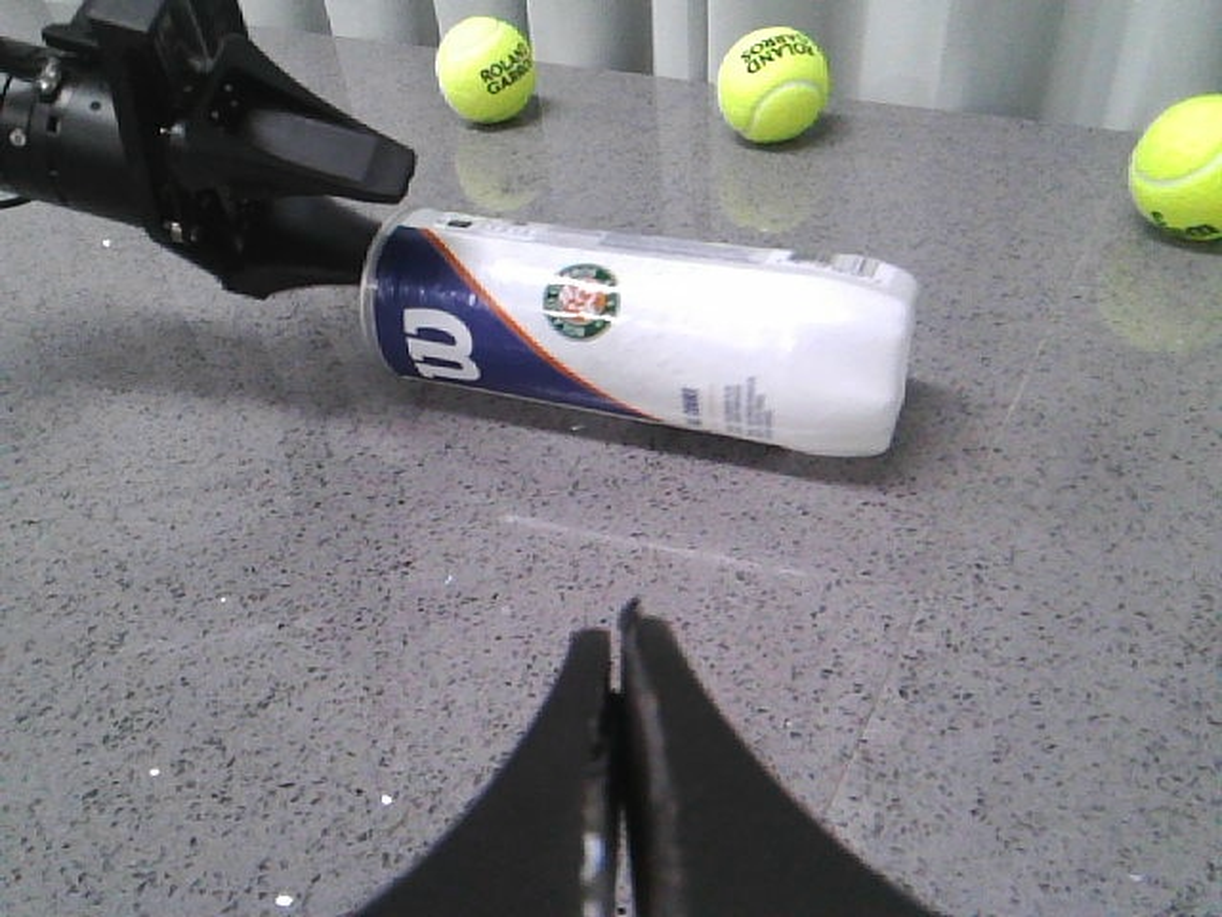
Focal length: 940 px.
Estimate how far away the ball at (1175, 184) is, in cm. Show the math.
True size ≈ 6.2 cm
Endpoints: (1175, 104), (1175, 235)
Size in the image = 235 - 104 = 131 px
Depth = focal length · true size / size in the image = 940 · 6.2 / 131 = 44.5 cm
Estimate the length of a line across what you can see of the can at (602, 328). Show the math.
True size ≈ 21.1 cm
Endpoints: (361, 302), (906, 362)
Size in the image = √((906 - 361)² + (362 - 302)²) = 548 px
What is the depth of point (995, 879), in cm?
23.6
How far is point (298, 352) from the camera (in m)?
0.454
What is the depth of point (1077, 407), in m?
0.375
